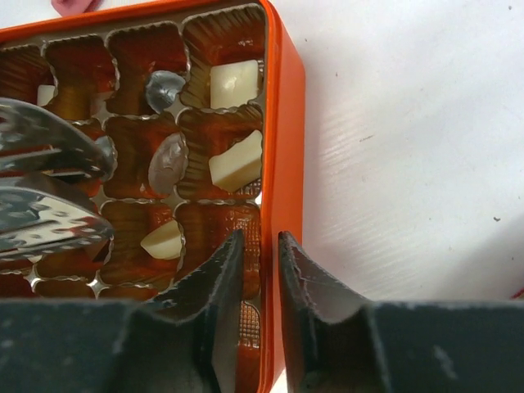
> is the orange box seen at column 8, row 67 left of the jaws
(A) No
(B) Yes
B
> Looking down the gripper's axis, how far ahead of the tips is the orange box seen at column 8, row 67?
(A) 27.9 cm
(B) 17.8 cm
(C) 11.3 cm
C
